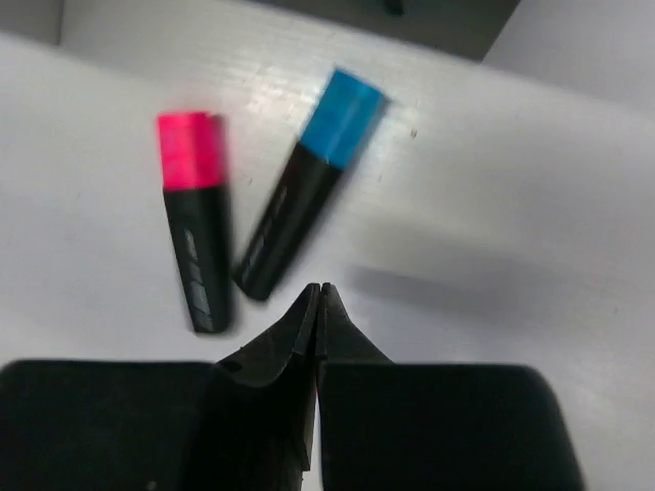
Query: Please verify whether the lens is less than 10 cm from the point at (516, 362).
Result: no
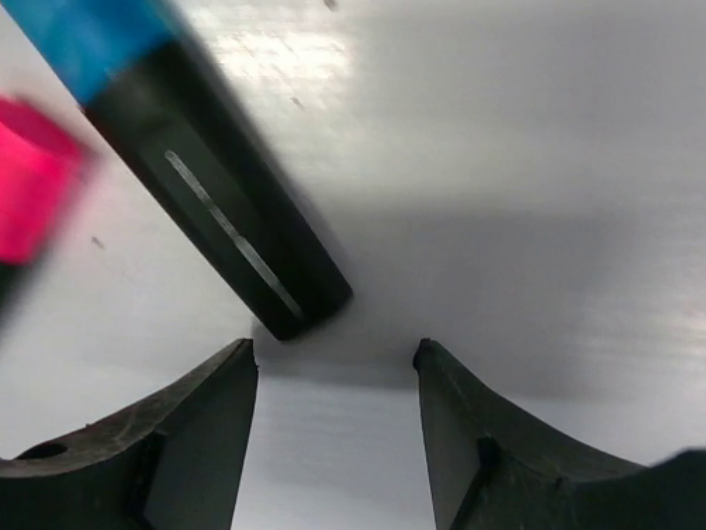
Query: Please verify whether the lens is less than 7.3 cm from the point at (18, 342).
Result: no
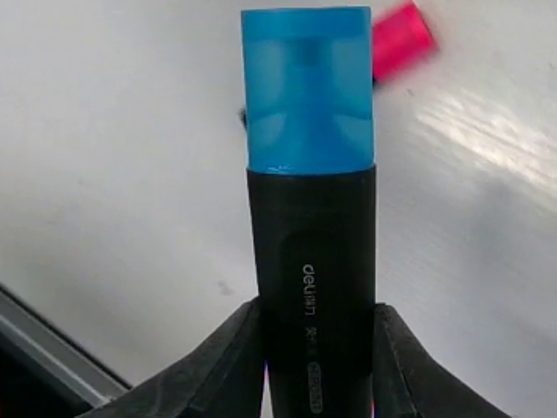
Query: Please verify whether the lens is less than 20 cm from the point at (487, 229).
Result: no
